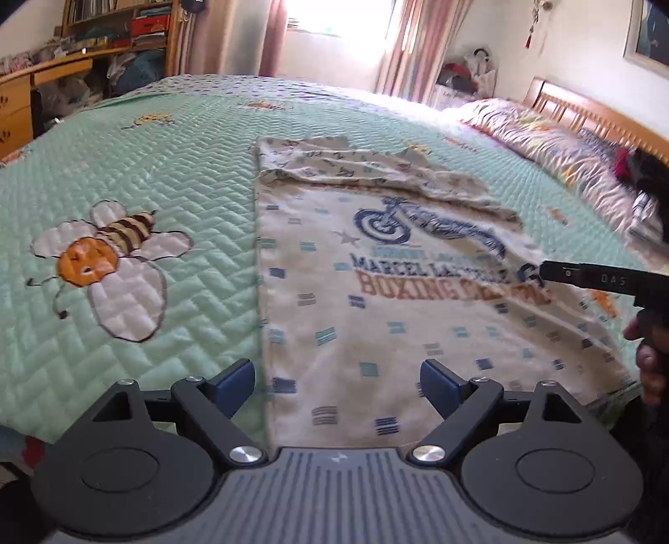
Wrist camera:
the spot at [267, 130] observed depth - 20.2 in
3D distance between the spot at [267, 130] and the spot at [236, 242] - 14.7 in
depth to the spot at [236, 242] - 9.6 in
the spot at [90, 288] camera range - 6.7 in
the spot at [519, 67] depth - 65.3 in
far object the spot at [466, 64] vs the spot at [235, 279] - The spot at [466, 64]
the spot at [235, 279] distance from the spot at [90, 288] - 4.4 in
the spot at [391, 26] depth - 72.0 in
